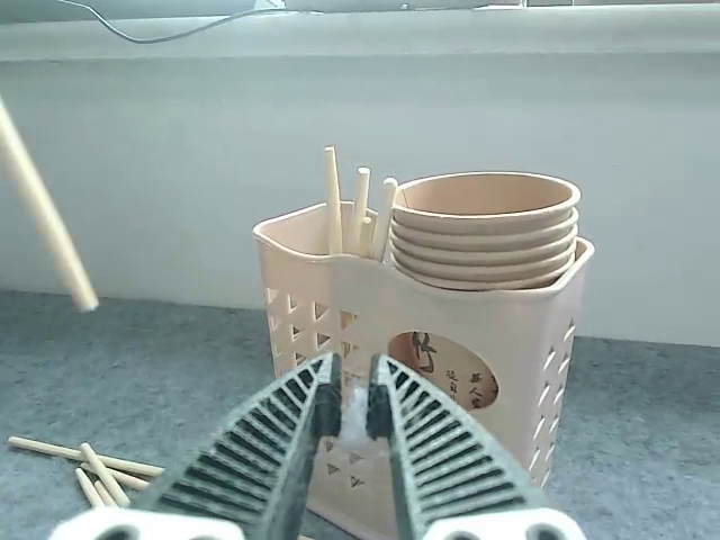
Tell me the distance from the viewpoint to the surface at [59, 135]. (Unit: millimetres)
The estimated depth of the surface at [59, 135] from the camera is 517mm.
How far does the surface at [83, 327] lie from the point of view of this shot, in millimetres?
The surface at [83, 327] sits 499mm from the camera.
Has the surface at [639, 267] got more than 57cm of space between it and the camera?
No
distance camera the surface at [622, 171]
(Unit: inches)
The depth of the surface at [622, 171] is 16.3in.
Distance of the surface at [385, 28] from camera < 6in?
No
